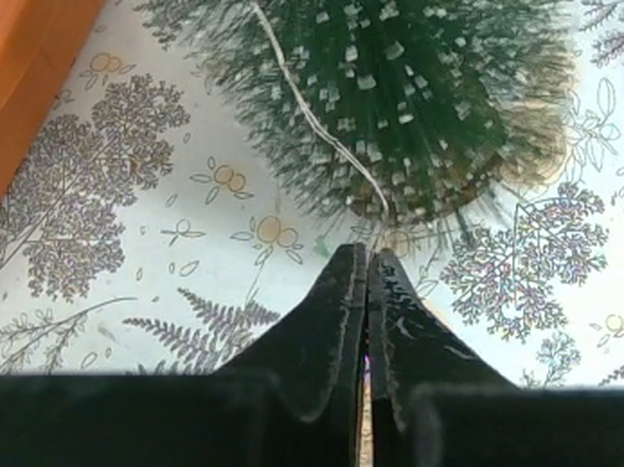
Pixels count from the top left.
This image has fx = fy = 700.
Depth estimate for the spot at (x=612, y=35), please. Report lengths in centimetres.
Roughly 33.7 centimetres from the viewpoint.

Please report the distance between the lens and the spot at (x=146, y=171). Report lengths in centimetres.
Its depth is about 35.3 centimetres.

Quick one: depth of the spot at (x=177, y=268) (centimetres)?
It's about 33.7 centimetres away.

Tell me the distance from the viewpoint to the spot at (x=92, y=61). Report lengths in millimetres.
The spot at (x=92, y=61) sits about 374 millimetres away.

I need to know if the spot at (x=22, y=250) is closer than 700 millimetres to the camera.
Yes.

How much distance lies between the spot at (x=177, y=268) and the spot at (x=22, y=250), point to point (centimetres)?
Around 7.7 centimetres, point to point.

